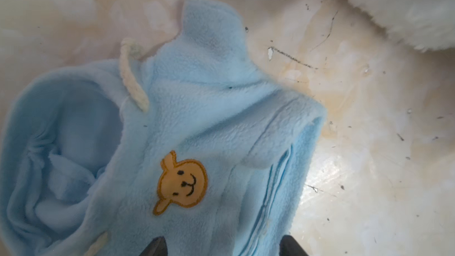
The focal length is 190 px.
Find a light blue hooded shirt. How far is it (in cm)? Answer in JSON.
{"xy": [197, 113], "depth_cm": 9.9}
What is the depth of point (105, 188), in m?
0.091
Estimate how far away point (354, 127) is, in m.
0.126
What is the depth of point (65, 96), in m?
0.106
